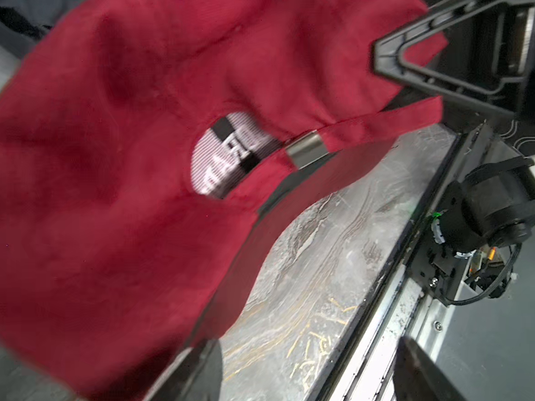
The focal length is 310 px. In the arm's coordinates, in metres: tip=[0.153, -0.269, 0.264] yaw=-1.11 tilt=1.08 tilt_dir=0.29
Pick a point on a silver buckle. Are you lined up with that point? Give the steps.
Silver buckle: pixel (307, 148)
Going straight down, the gripper lands at: (227, 385)
Error right in the image ~ 0.006 m
Error up in the image ~ 0.095 m
Image right, in the arm's axes = (cos(yaw), sin(yaw)) = (cos(-1.11), sin(-1.11)) = (0.445, -0.896)
Image up, in the arm's axes = (-sin(yaw), cos(yaw)) = (0.896, 0.445)
Move = error right * image right + error up * image up = 0.006 * (0.445, -0.896) + 0.095 * (0.896, 0.445) = (0.088, 0.037) m
Target = tip + move = (0.153, -0.269) + (0.088, 0.037) = (0.241, -0.232) m
Distance to move = sqrt(0.088**2 + 0.037**2) = 0.095 m
Lined up (within 0.02 m)? 0.095 >= 0.02, so no
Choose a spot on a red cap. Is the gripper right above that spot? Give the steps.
Red cap: pixel (129, 61)
Going straight down, the gripper lands at: (227, 385)
Error right in the image ~ -0.073 m
Error up in the image ~ 0.085 m
Image right, in the arm's axes = (cos(yaw), sin(yaw)) = (cos(-1.11), sin(-1.11)) = (0.445, -0.896)
Image up, in the arm's axes = (-sin(yaw), cos(yaw)) = (0.896, 0.445)
Move = error right * image right + error up * image up = -0.073 * (0.445, -0.896) + 0.085 * (0.896, 0.445) = (0.044, 0.103) m
Target = tip + move = (0.153, -0.269) + (0.044, 0.103) = (0.197, -0.166) m
Distance to move = sqrt(0.044**2 + 0.103**2) = 0.112 m
Lined up (within 0.02 m)? 0.112 >= 0.02, so no
